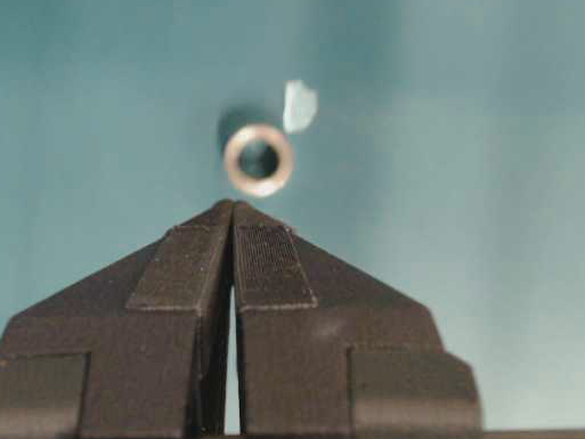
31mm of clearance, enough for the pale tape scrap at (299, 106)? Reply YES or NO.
YES
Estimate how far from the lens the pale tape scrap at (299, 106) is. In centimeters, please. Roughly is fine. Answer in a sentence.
The pale tape scrap at (299, 106) is at a depth of 26cm.
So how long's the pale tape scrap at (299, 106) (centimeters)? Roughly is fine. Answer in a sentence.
The estimated length of the pale tape scrap at (299, 106) is 2cm.
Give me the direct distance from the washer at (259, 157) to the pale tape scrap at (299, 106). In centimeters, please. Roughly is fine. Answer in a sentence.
Taking depth into account, the washer at (259, 157) and the pale tape scrap at (299, 106) are 2cm apart.
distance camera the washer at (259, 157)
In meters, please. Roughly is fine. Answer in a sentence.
Along the camera's viewing axis, the washer at (259, 157) is 0.26m out.
